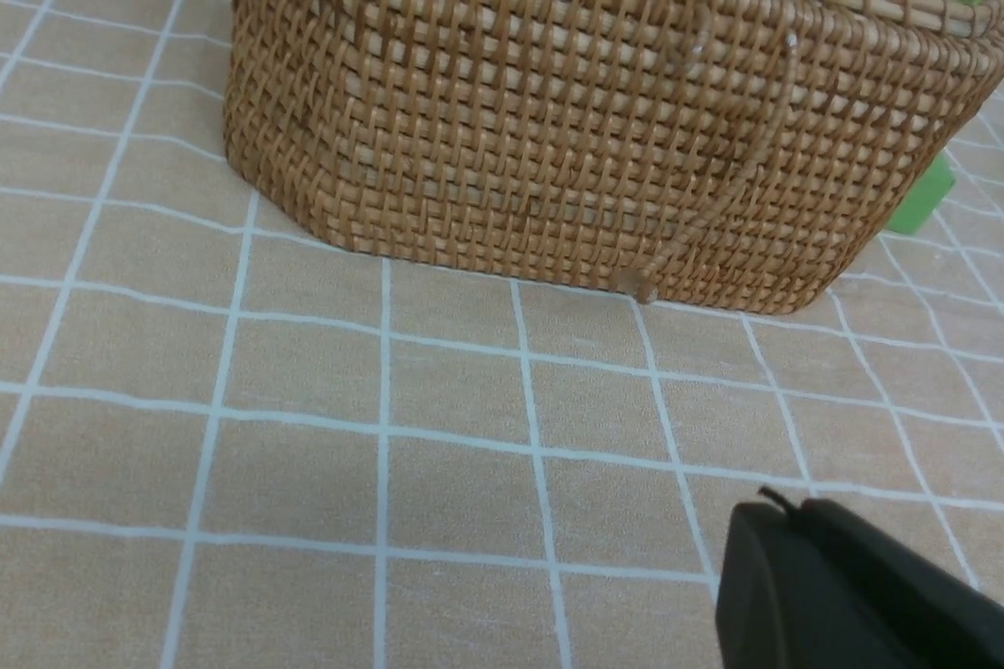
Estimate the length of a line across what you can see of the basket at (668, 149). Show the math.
Physical size ≈ 24.3 cm
Edges: (227, 156), (934, 156)
Apparent size = 934 - 227 = 707 px
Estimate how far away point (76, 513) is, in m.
0.209
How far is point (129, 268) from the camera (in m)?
0.270
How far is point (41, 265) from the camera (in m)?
0.261
